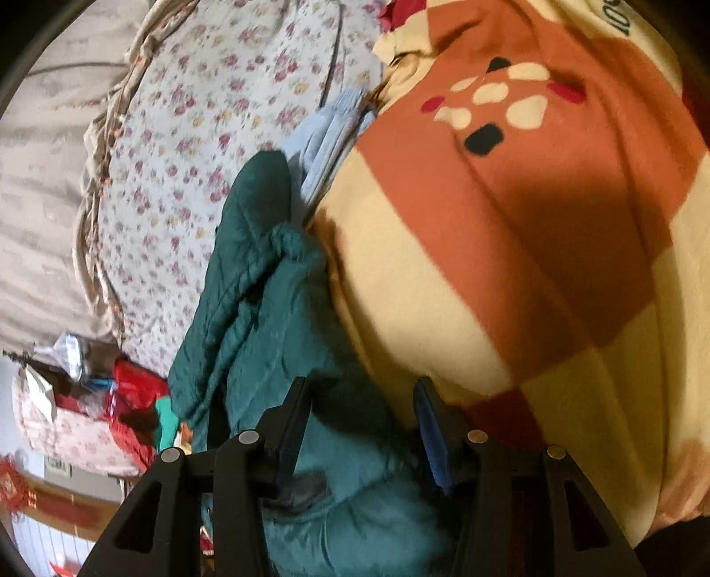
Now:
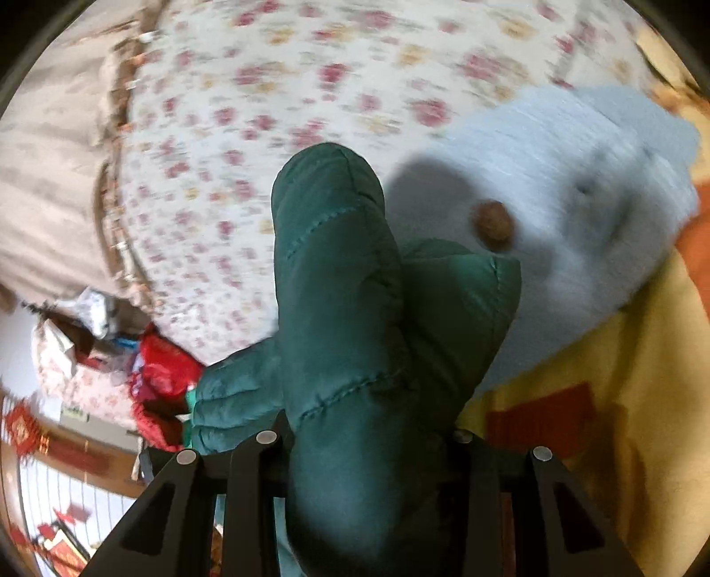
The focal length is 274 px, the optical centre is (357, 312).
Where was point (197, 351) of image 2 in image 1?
[161, 363]
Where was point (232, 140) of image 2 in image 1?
[177, 184]
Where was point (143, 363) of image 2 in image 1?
[117, 386]
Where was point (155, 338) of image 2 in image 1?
[125, 364]
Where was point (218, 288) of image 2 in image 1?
[172, 293]
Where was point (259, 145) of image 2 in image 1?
[191, 185]
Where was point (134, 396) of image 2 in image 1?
[111, 415]
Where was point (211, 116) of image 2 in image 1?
[164, 171]
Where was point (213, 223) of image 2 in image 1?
[168, 240]
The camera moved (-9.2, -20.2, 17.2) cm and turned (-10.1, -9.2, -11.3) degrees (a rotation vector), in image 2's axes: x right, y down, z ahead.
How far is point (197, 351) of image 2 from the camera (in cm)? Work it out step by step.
Same point in image 1: (161, 363)
Lens distortion: too large to triangulate
Depth ≈ 71.2 cm
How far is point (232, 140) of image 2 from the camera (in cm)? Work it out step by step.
Same point in image 1: (177, 184)
Lens distortion: too large to triangulate
Depth ≈ 25.1 cm
